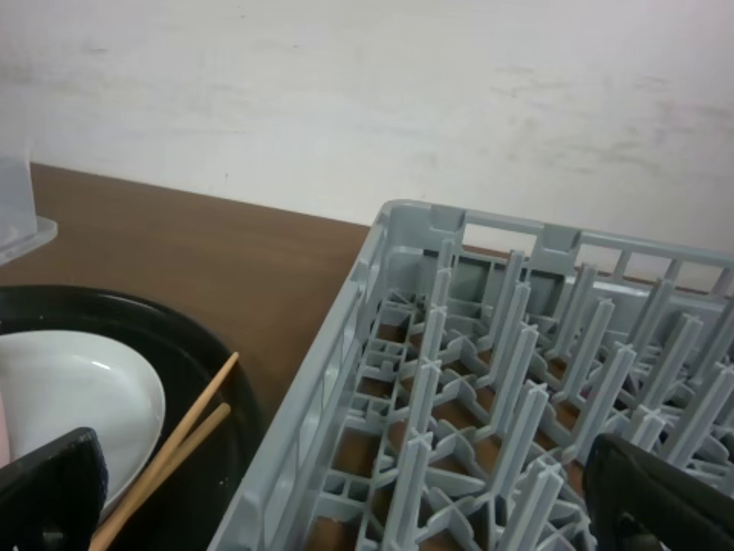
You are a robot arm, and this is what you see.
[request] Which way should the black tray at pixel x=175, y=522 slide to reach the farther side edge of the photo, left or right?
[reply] Right.
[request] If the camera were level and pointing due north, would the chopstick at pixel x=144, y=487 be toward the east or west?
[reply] West.
